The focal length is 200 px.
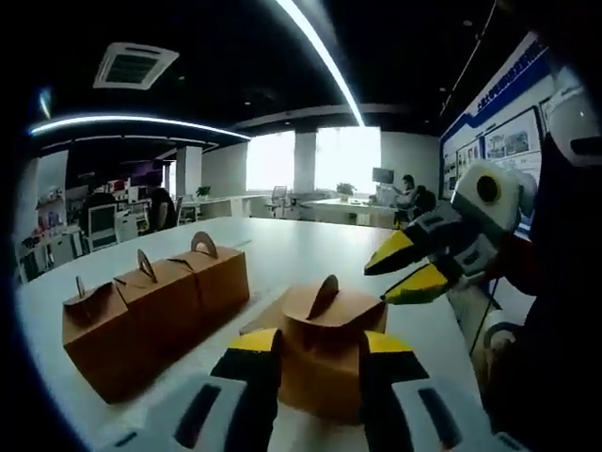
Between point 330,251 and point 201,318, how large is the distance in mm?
411

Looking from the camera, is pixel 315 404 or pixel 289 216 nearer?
pixel 315 404

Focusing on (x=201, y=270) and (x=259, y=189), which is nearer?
(x=201, y=270)

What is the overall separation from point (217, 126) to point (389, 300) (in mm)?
5071

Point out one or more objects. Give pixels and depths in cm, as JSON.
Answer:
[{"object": "paper box", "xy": [324, 325], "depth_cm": 11.3}]

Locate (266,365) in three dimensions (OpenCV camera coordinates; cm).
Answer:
(-2.0, 5.0, 6.8)

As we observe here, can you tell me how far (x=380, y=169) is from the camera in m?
4.062

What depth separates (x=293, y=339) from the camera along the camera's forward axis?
115 millimetres

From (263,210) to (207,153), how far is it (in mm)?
3053

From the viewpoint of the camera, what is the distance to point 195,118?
9.754 ft

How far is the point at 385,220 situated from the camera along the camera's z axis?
94.75 inches

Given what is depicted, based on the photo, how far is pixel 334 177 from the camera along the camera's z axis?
445.7 cm

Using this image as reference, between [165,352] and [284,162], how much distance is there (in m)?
5.018

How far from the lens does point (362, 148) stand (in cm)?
411.1

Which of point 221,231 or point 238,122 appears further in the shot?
point 238,122

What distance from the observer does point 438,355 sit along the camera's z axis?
181 millimetres

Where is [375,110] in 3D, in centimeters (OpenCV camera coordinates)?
(112.5, -247.6, 301.8)

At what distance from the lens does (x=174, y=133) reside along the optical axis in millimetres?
3403
